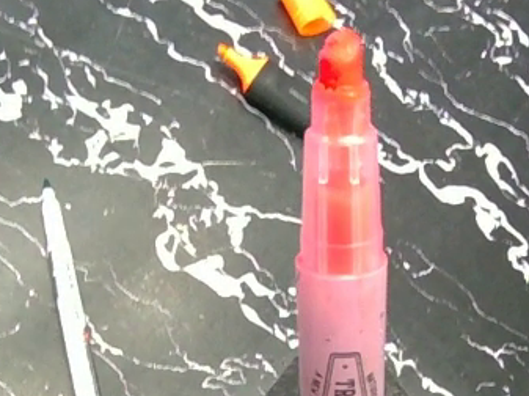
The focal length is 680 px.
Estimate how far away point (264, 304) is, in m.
0.357
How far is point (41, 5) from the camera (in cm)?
36.5
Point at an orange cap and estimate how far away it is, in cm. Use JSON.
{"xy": [305, 5], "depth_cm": 42.0}
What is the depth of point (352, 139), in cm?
7.4
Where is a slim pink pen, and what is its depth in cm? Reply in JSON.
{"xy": [342, 269], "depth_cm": 8.0}
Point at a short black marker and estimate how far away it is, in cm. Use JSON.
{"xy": [266, 80], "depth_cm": 38.7}
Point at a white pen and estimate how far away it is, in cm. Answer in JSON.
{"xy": [71, 319], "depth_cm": 31.4}
